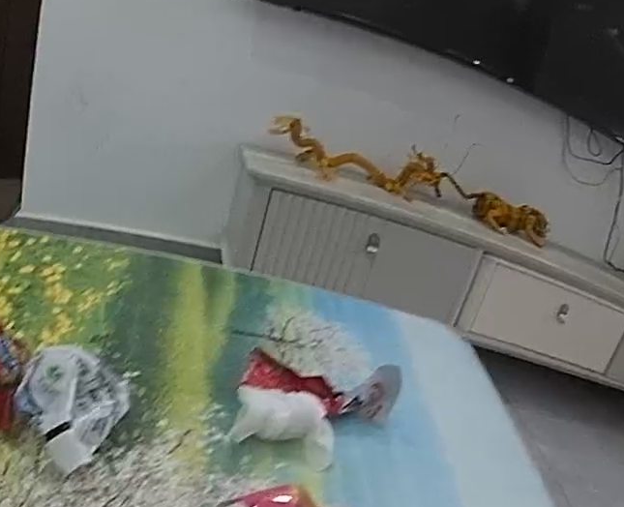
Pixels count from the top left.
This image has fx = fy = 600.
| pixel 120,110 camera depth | 5.2 ft |
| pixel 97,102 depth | 5.1 ft |
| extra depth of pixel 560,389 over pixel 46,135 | 1.1 ft |
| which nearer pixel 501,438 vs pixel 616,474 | Pixel 501,438 |
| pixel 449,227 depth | 5.0 ft |
